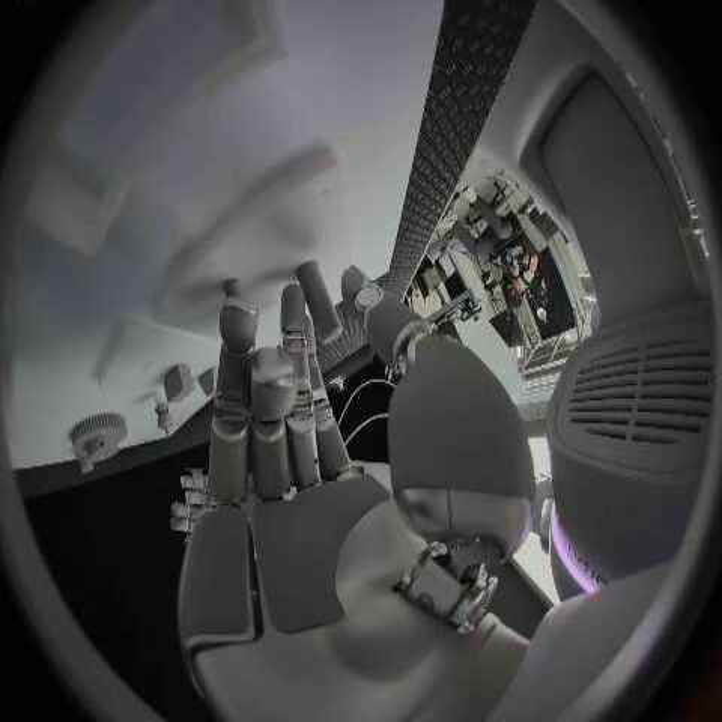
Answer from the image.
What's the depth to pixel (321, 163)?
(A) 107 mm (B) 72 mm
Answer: (B)
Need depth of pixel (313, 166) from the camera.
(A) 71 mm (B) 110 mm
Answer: (A)
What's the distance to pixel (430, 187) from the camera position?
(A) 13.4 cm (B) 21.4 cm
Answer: (A)
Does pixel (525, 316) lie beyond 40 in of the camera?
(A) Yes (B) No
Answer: (A)
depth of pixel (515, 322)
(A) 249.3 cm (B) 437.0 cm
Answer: (A)
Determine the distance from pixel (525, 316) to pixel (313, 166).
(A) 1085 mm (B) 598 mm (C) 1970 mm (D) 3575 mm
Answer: (D)
